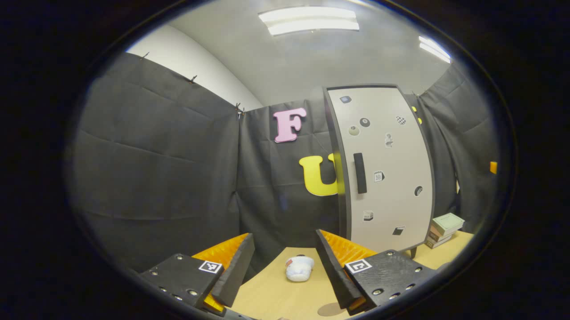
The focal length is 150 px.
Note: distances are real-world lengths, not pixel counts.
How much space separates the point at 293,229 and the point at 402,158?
875mm

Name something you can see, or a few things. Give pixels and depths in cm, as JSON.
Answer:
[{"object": "slim dark handle", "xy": [360, 173], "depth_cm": 37.7}]

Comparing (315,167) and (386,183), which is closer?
(386,183)

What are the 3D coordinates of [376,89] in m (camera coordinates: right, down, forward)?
(0.424, -0.374, 0.466)

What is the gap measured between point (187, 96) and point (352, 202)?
1221mm

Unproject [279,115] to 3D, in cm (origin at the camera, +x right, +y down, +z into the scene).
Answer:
(-3.8, -48.2, 125.2)

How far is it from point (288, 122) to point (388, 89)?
0.871 metres

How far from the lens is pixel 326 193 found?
2.960 feet

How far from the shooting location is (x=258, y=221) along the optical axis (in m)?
1.012

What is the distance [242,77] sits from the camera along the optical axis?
2.126 meters

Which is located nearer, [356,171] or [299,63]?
[356,171]

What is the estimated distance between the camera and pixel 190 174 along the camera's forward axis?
2.403 ft

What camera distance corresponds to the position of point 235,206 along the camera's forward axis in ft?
3.403

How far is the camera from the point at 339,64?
169.9 cm

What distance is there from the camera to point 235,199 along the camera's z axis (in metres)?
1.063

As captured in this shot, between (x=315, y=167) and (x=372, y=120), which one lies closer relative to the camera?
(x=372, y=120)

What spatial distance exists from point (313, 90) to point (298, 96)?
37.9cm

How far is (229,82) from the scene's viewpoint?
6.090 ft
